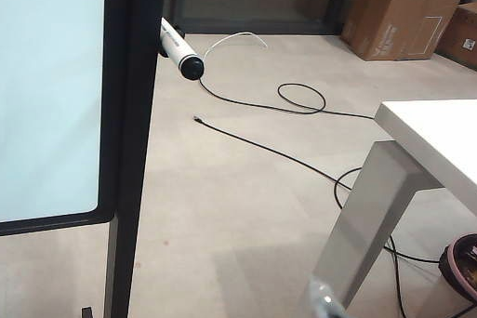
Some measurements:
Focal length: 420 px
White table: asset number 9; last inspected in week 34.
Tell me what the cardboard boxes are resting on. The cardboard boxes are resting on the floor.
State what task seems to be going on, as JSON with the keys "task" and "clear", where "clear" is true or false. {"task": "no definite task visible; possibly dealing with the loose cables on the floor", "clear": false}
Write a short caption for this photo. Black cables lie loose on a pale floor between a dark-framed panel and a white table.
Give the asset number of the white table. The white table's asset number is 9.
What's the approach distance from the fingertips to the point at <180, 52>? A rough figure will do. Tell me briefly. That'd be 19 centimetres.
